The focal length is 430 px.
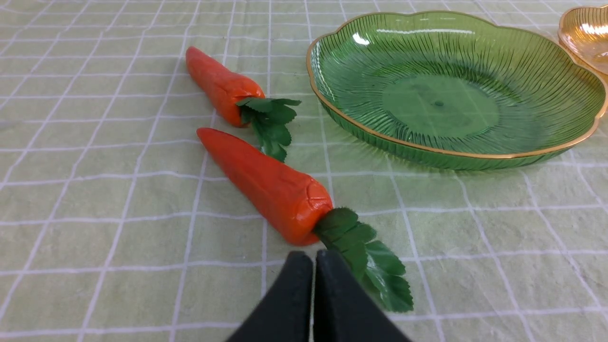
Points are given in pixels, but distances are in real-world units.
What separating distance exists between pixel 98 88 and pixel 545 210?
1.296 feet

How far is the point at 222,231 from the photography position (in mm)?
283

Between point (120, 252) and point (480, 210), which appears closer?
point (120, 252)

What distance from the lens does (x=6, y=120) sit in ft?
1.21

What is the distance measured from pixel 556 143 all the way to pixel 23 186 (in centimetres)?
39.9

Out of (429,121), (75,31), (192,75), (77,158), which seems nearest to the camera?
(77,158)

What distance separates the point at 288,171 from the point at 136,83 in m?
0.22

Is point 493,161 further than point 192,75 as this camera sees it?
No

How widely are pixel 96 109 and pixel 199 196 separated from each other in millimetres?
155

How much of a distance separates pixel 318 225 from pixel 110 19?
0.43 meters

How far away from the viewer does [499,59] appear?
1.424ft

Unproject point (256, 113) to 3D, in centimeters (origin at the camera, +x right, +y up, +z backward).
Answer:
(-4.0, 5.1, -34.8)

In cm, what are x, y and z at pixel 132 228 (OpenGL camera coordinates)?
(-11.4, -3.4, -28.3)

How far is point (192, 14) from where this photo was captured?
54.2 centimetres

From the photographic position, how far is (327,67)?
0.40 m

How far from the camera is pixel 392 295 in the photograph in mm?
250

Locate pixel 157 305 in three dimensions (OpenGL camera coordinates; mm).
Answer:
(-84, -73, -243)

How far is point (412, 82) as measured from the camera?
0.42 meters

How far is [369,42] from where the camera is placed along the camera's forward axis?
43.6 centimetres

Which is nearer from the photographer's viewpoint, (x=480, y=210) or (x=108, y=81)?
(x=480, y=210)

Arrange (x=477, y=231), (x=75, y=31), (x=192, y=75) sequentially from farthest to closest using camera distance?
1. (x=75, y=31)
2. (x=192, y=75)
3. (x=477, y=231)

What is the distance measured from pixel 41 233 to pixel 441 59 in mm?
388

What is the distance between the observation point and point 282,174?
0.27 metres
